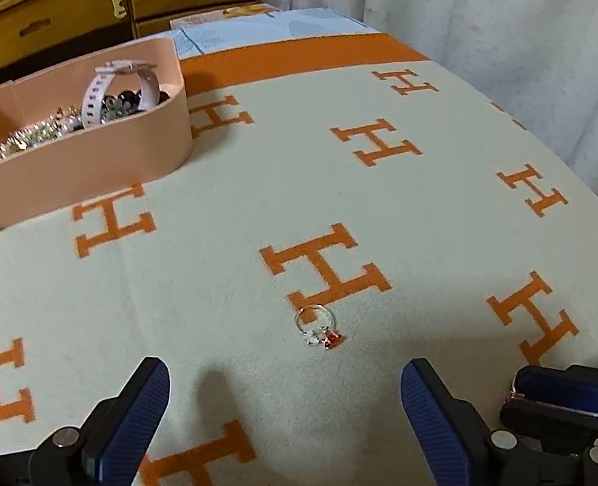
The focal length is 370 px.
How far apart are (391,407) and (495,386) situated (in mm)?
52

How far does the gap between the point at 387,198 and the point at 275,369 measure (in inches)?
4.56

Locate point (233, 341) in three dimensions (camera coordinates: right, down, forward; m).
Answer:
(-0.027, 0.041, 0.148)

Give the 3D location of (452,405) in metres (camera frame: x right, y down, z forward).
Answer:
(0.041, 0.042, 0.084)

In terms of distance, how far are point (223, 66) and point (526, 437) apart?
34.3cm

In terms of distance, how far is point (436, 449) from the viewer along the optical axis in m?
0.081

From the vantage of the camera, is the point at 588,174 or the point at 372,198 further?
the point at 588,174

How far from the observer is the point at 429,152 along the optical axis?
0.237m

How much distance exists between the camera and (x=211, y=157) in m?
0.220

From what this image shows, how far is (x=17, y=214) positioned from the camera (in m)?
0.178

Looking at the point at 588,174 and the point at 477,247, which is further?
the point at 588,174

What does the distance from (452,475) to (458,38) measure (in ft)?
1.536

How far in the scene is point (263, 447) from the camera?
121mm

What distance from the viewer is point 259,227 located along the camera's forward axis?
0.612ft

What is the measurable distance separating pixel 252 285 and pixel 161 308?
0.043m

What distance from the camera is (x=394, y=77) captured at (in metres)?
0.306

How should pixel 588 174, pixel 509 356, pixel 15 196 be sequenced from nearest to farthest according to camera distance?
pixel 509 356 → pixel 15 196 → pixel 588 174

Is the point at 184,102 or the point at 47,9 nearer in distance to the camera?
the point at 184,102

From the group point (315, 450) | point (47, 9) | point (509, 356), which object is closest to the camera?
point (315, 450)

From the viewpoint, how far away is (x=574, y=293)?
6.78 inches

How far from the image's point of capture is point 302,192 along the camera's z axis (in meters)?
0.204

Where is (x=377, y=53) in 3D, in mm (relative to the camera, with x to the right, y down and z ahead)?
(82, -196, 340)

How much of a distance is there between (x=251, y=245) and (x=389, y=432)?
0.106 m
